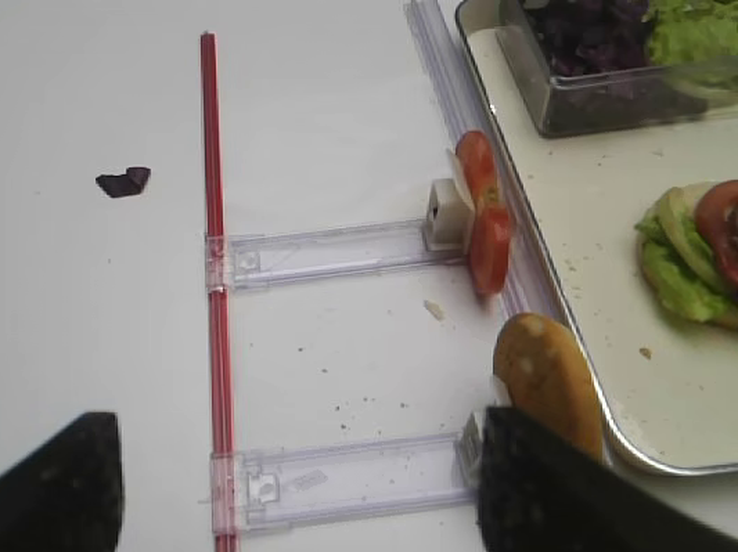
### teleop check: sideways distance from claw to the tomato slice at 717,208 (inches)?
8.9 inches right

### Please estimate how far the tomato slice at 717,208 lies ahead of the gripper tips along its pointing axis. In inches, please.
around 10.0 inches

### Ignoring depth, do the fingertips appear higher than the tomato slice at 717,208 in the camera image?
no

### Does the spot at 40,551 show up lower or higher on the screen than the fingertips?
lower

